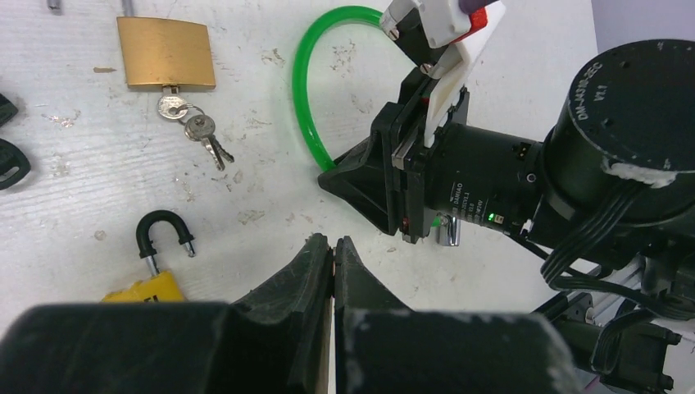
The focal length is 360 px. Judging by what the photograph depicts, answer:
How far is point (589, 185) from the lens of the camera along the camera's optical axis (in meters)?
0.14

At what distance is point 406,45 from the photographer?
0.532ft

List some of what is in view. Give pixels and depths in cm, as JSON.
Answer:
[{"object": "brass padlock", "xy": [163, 53], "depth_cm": 24.1}]

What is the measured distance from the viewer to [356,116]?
0.34 metres

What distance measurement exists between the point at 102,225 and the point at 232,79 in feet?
0.46

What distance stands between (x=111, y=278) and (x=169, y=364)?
9.94 inches

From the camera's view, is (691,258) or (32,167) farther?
(32,167)

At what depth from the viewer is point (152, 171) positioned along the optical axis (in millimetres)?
249

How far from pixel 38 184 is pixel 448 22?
0.25 m

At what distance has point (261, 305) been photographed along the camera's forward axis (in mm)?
76

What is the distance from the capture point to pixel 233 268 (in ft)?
0.91

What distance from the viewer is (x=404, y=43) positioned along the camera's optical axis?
0.16 metres

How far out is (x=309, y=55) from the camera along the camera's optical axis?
0.999ft

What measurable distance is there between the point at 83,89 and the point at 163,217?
9.7 cm

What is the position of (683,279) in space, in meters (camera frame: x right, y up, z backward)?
(0.152, -0.035, -0.157)

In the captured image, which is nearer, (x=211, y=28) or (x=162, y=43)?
(x=162, y=43)

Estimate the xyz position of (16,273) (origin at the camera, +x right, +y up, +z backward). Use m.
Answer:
(-0.198, -0.044, -0.211)

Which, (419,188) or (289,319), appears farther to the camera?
(419,188)
